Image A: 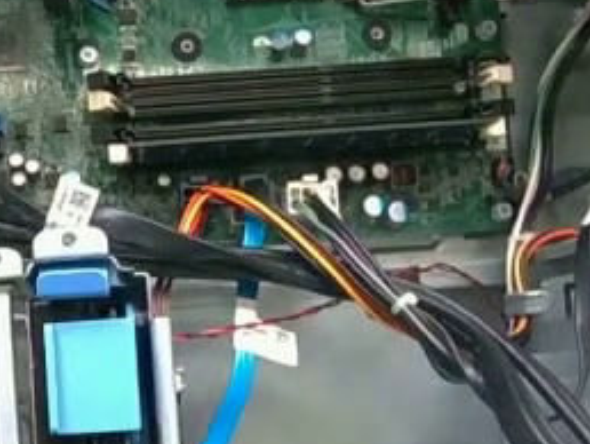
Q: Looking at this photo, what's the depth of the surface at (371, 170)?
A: 36.4 centimetres
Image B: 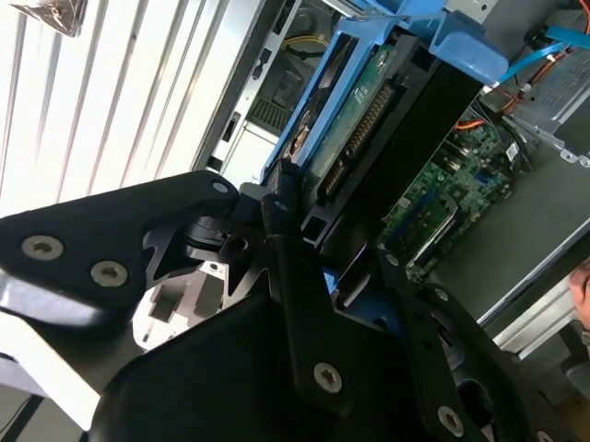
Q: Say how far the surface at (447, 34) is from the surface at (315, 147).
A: 6.8 centimetres
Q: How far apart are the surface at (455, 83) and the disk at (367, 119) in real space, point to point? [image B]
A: 2.8 centimetres
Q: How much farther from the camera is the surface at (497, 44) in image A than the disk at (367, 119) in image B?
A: 26.9 centimetres
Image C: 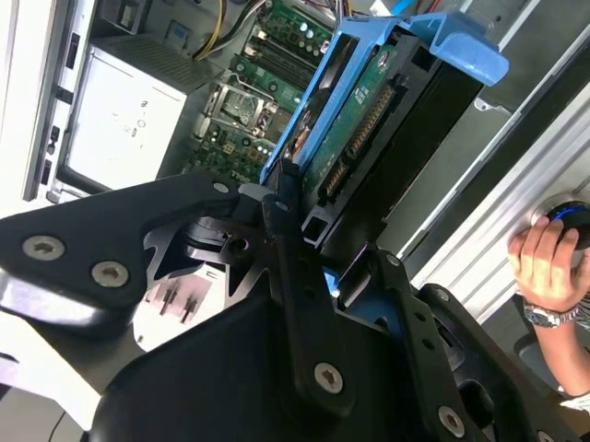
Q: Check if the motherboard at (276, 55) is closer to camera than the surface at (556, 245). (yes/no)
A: yes
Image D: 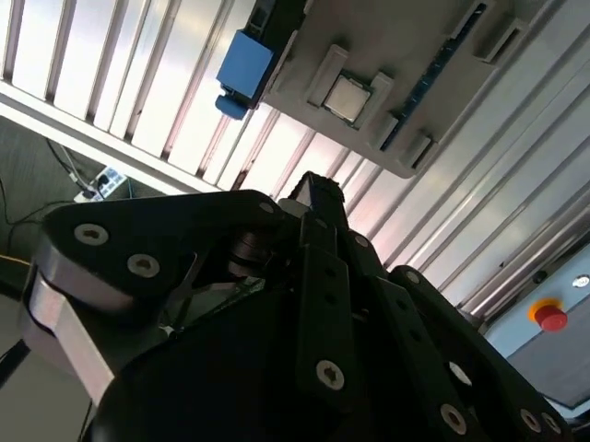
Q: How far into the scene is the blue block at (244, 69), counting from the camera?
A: 18.5 centimetres
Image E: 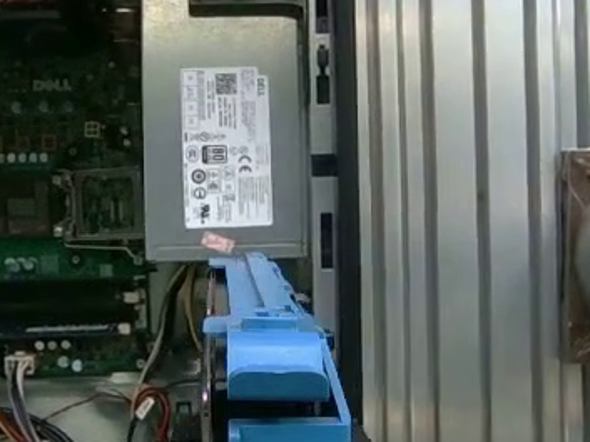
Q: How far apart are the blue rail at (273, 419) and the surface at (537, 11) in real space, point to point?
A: 47.8 centimetres
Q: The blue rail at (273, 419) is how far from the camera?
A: 11.6 centimetres
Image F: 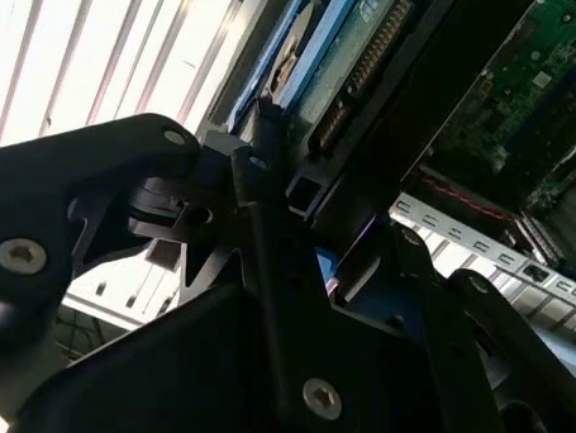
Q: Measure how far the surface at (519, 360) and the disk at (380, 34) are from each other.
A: 7.7 centimetres
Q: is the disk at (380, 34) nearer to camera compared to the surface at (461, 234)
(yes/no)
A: yes
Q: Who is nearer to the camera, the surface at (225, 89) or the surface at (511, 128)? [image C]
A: the surface at (511, 128)
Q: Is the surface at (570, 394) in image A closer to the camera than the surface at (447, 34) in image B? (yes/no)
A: no
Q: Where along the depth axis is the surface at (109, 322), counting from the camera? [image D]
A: 7.0 centimetres
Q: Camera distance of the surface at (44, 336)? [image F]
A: 6.9 centimetres
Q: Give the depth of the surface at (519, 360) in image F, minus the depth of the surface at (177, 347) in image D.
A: 4.0 centimetres
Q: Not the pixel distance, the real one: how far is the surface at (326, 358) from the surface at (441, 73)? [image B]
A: 8.9 centimetres
